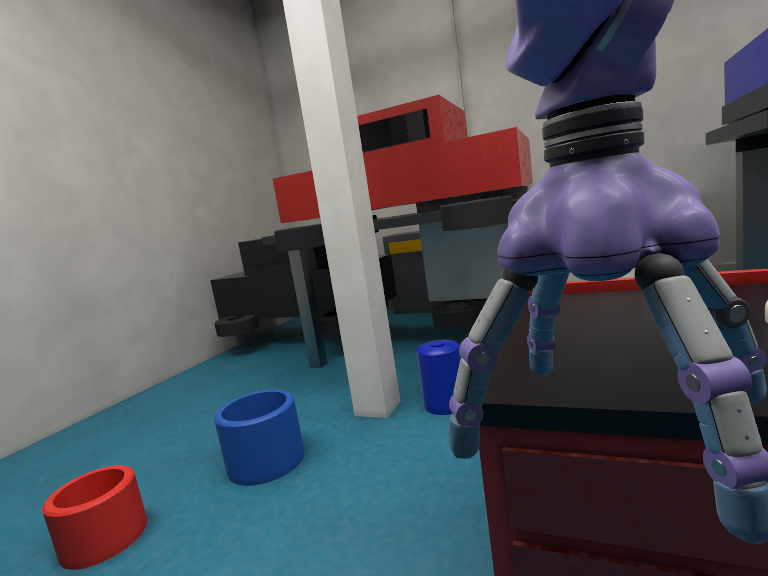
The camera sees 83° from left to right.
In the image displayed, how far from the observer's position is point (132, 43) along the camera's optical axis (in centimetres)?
420.0

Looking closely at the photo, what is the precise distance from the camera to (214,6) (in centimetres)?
522.5

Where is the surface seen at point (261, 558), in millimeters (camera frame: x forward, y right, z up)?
(1761, -501, -1106)

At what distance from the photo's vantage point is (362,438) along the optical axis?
2.59m

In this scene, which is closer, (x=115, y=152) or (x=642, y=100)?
(x=115, y=152)

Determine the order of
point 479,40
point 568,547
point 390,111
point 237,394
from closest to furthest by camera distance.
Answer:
point 568,547 < point 390,111 < point 237,394 < point 479,40

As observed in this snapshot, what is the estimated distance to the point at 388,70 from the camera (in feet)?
17.39

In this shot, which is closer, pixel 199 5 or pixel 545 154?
pixel 545 154

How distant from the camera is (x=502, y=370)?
1017 mm

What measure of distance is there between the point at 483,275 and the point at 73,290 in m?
3.42

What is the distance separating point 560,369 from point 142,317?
4.14m

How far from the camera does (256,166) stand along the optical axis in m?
5.73

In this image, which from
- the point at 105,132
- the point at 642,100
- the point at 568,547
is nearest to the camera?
the point at 568,547

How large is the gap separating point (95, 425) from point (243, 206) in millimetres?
2993

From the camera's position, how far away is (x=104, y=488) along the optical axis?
2140mm

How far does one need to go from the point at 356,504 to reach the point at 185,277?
11.303 ft

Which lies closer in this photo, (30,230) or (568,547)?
(568,547)

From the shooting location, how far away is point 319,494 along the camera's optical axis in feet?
6.95

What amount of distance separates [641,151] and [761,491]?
5159 mm

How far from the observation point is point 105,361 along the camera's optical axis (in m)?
3.77

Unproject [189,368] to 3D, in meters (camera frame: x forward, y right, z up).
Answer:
(4.548, -2.054, -0.850)

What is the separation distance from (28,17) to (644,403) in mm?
4802

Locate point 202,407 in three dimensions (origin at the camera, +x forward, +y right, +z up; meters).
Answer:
(3.439, -1.449, -0.954)
